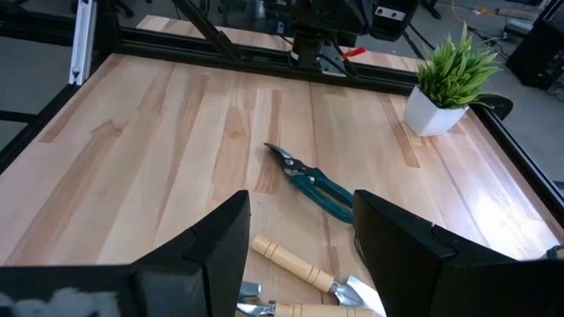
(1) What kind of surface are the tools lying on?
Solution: A light wooden tabletop
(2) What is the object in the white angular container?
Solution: A green leafy plant
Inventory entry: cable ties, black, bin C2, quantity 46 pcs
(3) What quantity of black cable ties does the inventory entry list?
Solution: The entry lists 46 pcs of black cable ties.
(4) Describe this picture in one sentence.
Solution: A robot gripper's black fingers reach over a wooden table holding green-handled cutters, wooden-handled garden tools and a small potted plant.
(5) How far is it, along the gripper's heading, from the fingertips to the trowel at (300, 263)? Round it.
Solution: approximately 14 centimeters
